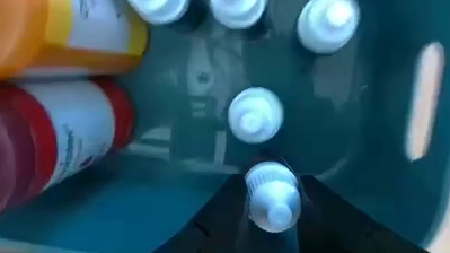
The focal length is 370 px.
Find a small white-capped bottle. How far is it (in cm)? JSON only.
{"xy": [271, 180], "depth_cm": 10.2}
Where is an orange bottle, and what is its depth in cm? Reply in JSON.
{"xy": [12, 16], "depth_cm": 7.8}
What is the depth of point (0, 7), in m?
0.07
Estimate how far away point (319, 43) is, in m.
0.11
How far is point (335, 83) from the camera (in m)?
0.15
